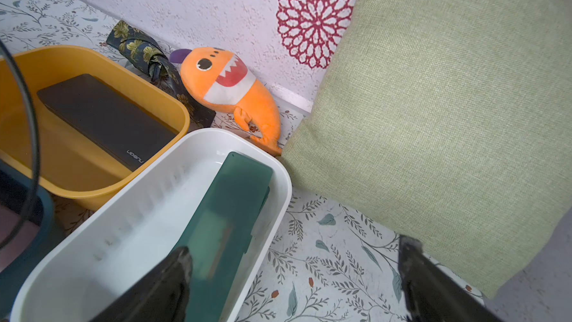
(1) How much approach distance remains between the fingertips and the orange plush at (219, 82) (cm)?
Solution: 29.5
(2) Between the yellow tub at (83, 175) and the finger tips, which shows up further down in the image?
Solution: The finger tips
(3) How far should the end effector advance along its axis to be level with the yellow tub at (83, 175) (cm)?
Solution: 16.5
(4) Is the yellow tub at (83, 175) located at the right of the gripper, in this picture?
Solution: Nope
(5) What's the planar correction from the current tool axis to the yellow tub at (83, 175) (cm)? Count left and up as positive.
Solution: (27.8, -7.8)
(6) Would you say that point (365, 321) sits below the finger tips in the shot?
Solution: Yep
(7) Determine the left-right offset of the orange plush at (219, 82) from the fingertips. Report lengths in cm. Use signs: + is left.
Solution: 12.9
